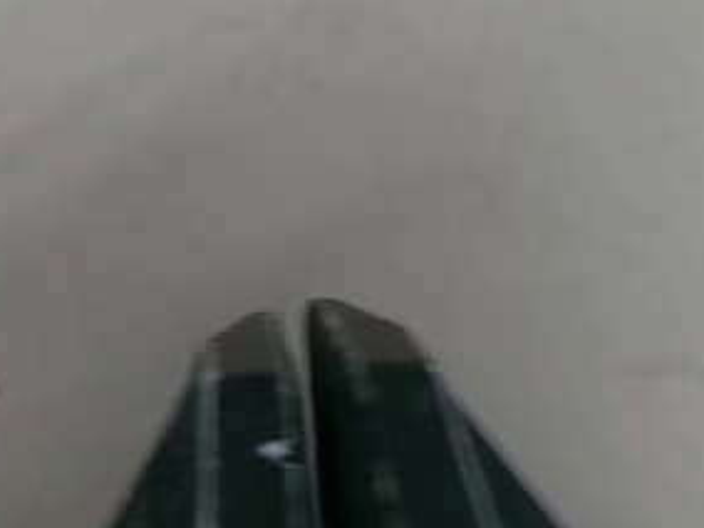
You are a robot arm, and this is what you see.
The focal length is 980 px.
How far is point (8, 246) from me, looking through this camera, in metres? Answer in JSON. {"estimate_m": 0.125}
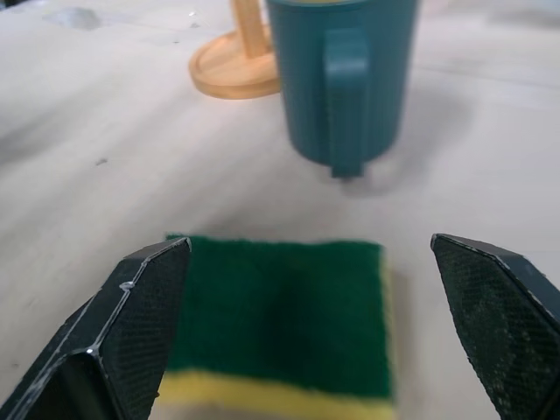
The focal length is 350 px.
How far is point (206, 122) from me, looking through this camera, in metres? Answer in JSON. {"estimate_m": 0.251}
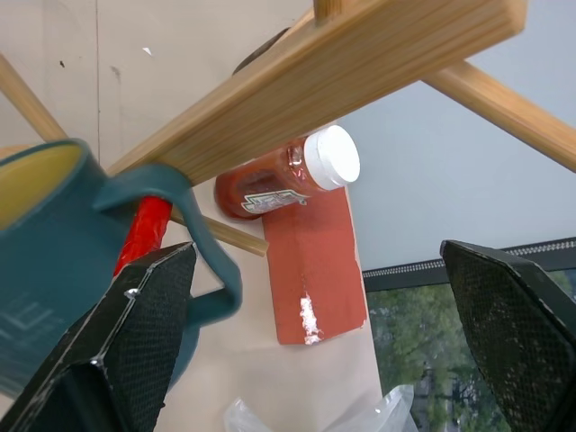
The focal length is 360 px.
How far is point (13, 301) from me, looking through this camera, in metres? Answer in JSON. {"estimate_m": 0.108}
